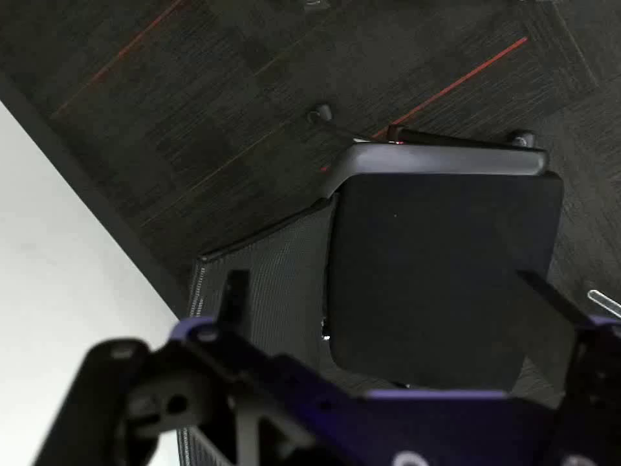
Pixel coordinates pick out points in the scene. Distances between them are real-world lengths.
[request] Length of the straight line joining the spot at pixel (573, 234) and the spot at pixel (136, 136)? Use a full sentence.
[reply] The segment joining the spot at pixel (573, 234) and the spot at pixel (136, 136) has a length of 1.29 meters.
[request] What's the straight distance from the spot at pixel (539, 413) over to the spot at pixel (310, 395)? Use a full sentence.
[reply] A straight line from the spot at pixel (539, 413) to the spot at pixel (310, 395) would be 0.04 meters long.
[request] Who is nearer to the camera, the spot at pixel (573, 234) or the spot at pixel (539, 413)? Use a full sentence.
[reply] In this photo, of the spot at pixel (573, 234) and the spot at pixel (539, 413), the one closer to the camera is the spot at pixel (539, 413).
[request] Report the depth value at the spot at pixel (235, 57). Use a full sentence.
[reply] From the viewpoint of this photo, the spot at pixel (235, 57) is 1.30 meters away.
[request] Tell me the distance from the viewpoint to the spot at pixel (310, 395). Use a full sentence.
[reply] Measured from the camera, the spot at pixel (310, 395) is 0.09 meters away.
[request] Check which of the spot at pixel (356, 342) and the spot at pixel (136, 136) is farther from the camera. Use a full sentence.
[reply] Comparing the spot at pixel (136, 136) and the spot at pixel (356, 342), the more distant object is the spot at pixel (136, 136).
